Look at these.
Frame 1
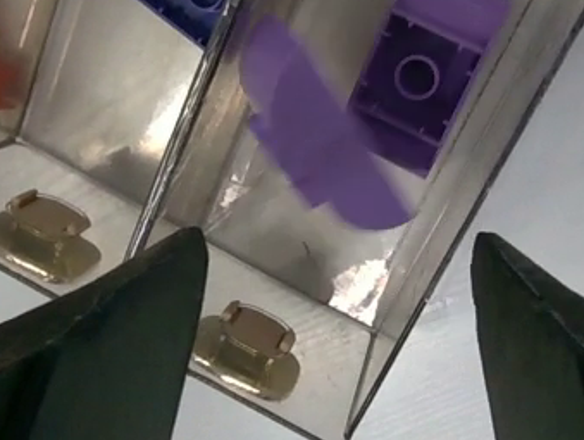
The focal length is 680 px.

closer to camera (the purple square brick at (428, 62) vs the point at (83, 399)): point at (83, 399)
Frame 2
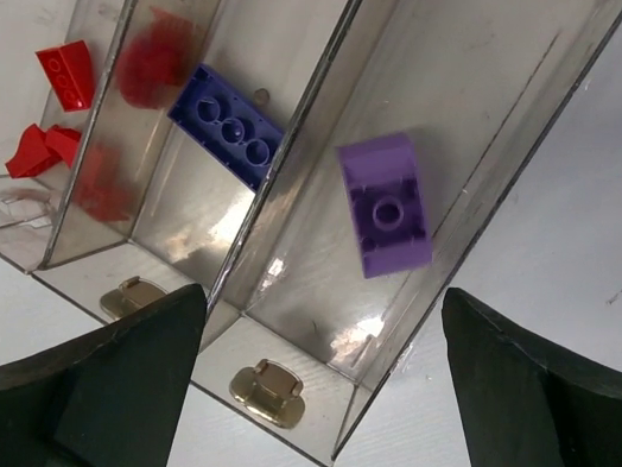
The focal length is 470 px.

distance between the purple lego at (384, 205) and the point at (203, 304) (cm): 8.8
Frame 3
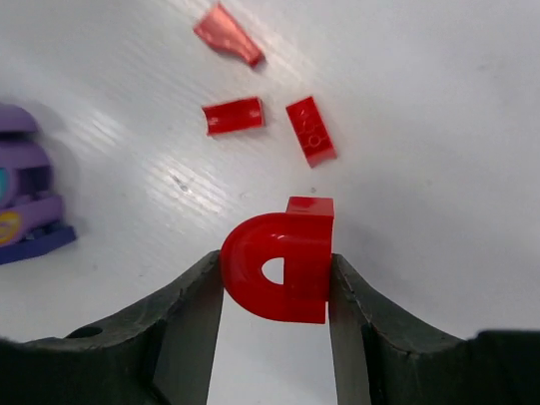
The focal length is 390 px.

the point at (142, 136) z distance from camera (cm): 22.5
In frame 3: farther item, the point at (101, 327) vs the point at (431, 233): point at (431, 233)
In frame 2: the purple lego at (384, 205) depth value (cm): 19.9
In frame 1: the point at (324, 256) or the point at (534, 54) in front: point at (534, 54)
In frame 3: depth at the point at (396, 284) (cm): 22.6
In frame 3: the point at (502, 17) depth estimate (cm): 19.4
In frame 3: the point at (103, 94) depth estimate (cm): 22.3
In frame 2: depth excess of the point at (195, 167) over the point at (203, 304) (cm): 10.0
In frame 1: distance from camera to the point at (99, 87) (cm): 25.1
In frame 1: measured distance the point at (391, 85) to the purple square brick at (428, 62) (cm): 1.3
